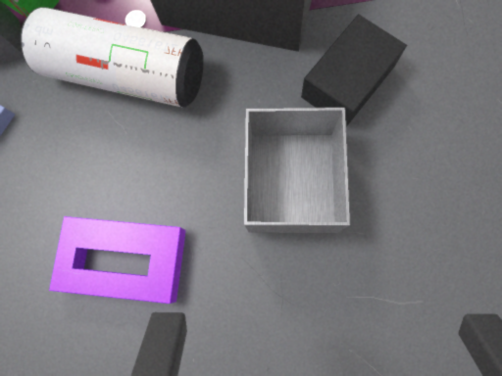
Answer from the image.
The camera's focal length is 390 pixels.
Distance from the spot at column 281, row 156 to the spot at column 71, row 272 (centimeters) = 18.3 centimeters
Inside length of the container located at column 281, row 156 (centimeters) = 7.8 centimeters
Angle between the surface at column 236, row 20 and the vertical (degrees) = 0 degrees
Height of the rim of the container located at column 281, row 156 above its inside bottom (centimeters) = 4.9 centimeters
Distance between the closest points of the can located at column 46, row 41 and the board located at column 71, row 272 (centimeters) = 9.4 centimeters
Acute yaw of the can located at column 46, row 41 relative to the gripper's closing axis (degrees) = 15 degrees
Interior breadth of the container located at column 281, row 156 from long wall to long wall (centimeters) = 6.5 centimeters
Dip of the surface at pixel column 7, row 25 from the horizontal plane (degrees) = 90 degrees
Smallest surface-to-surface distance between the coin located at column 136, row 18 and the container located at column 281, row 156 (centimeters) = 14.2 centimeters
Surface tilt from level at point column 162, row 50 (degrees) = 2 degrees
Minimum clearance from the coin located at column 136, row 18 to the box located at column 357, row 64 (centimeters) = 15.6 centimeters
